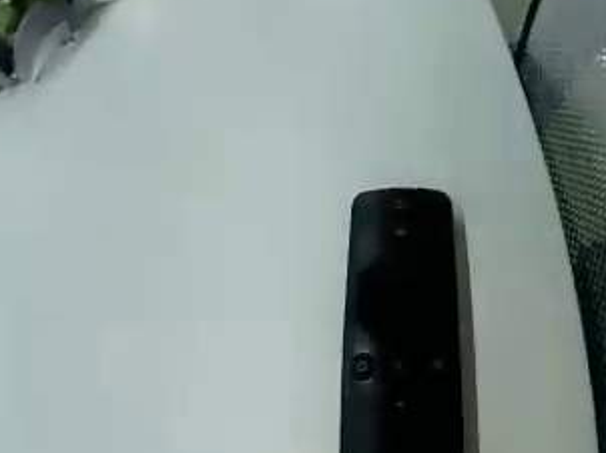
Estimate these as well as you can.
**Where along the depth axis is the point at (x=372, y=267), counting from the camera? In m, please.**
0.130 meters

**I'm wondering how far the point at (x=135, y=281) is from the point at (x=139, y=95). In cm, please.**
16.7 centimeters

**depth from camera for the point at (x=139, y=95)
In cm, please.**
29.9 centimeters

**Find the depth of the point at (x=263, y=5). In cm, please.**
31.3 centimeters

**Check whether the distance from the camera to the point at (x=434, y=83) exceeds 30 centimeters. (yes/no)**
No

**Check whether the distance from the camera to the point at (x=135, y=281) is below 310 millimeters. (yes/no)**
Yes

